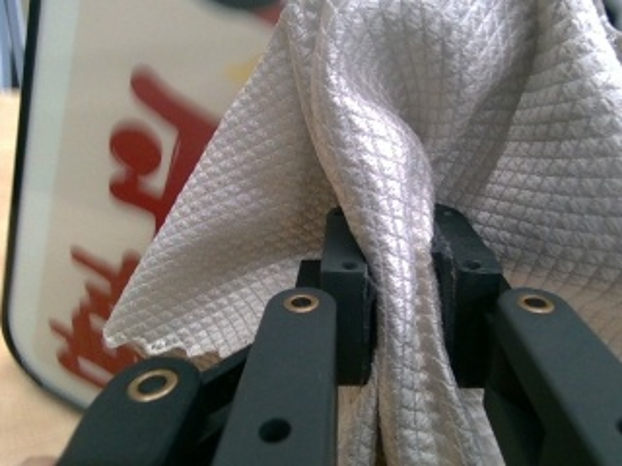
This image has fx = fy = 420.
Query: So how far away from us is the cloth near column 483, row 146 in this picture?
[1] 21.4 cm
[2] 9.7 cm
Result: [2]
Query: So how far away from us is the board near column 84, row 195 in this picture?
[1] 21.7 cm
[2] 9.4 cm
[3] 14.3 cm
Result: [3]
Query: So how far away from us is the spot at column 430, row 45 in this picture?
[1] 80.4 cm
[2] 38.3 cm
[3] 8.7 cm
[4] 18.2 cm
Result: [3]
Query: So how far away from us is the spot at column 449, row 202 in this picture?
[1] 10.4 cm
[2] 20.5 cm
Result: [1]
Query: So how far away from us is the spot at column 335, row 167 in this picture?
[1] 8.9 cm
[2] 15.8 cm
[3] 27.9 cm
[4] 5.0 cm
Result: [1]
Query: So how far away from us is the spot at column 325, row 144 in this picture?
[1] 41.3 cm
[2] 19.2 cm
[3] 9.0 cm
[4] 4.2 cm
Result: [3]
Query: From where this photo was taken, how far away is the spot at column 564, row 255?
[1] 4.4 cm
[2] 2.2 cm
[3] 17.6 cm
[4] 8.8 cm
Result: [4]
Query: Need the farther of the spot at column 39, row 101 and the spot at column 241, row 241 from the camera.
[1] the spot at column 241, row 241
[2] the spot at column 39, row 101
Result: [2]
